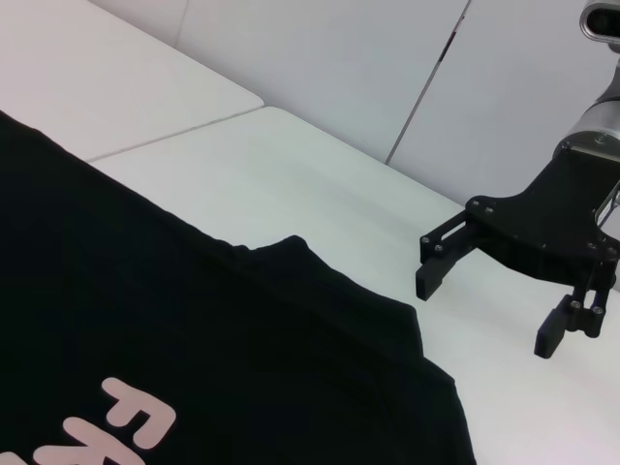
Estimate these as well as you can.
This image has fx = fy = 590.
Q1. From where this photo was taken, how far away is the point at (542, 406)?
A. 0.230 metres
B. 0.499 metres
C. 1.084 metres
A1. B. 0.499 metres

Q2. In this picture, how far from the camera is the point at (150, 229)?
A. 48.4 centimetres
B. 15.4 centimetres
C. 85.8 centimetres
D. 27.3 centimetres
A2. A. 48.4 centimetres

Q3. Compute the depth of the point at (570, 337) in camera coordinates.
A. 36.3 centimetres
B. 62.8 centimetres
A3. B. 62.8 centimetres

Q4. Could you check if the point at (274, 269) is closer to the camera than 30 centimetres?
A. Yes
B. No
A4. B. No

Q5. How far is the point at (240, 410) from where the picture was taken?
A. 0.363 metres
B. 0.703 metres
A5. A. 0.363 metres

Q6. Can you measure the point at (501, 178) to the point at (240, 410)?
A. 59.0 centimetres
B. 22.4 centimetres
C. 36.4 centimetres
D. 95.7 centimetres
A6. A. 59.0 centimetres

